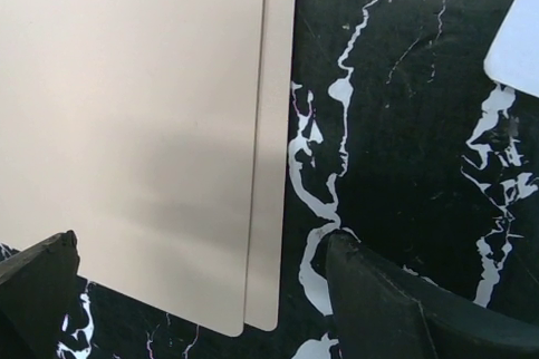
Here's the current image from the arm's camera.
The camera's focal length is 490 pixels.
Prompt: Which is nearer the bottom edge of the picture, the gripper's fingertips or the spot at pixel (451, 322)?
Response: the spot at pixel (451, 322)

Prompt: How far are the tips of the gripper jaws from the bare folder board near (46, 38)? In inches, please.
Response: 4 in

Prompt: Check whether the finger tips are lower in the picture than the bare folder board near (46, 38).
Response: yes

